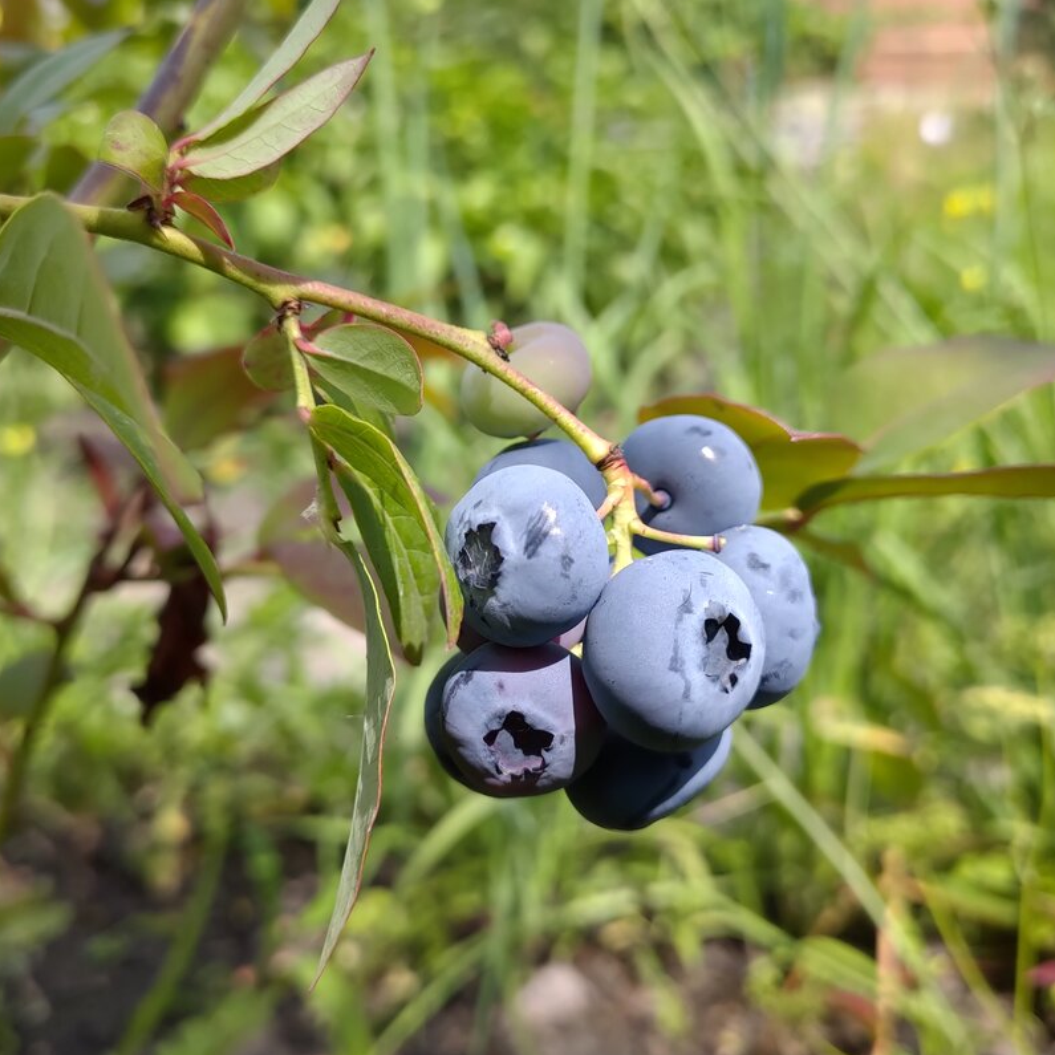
Operator: Estimate depth: the reddish leaf at column 997, row 486. (in cm) Answer in a sentence.
Robot: The camera sees the reddish leaf at column 997, row 486 at a depth of 15.3 cm.
Operator: How long is the green leaf at column 366, row 757, measured along its longest visible side in cm? Answer in a sentence.
Robot: From one end to the other, the green leaf at column 366, row 757 is roughly 3.0 cm.
Operator: Does the ripe blueberry at column 674, row 650 surpass 3 cm in width? True or false?
Robot: false
Operator: Need the green plant stalk at column 401, row 324's length. (in cm) Answer in a sentence.
Robot: In the real world, the longest dimension of the green plant stalk at column 401, row 324 is about 6.2 cm.
